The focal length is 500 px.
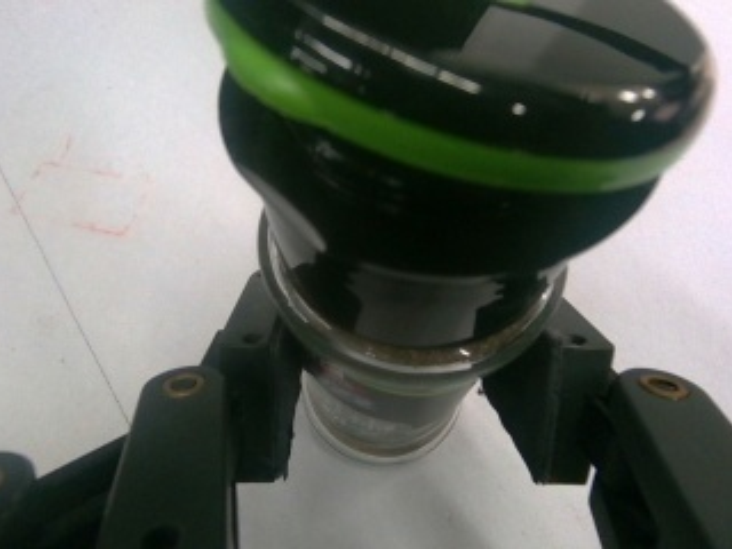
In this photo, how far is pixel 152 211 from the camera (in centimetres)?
16.1

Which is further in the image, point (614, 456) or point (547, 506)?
point (547, 506)

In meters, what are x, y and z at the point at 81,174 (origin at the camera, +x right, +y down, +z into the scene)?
(-0.099, -0.035, 0.168)

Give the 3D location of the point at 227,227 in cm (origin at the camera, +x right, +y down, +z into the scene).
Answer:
(-4.5, -1.5, 15.9)

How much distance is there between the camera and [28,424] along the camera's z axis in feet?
0.42

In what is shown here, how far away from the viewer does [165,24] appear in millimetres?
207

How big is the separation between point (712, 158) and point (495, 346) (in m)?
0.16

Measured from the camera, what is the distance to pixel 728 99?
0.636ft

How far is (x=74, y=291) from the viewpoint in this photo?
146 millimetres

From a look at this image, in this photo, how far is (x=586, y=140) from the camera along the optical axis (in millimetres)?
44

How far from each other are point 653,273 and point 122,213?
17.0cm

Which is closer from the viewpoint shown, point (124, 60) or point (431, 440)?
point (431, 440)

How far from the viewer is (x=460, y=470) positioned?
0.13 m

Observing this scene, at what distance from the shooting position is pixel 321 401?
9.3 centimetres
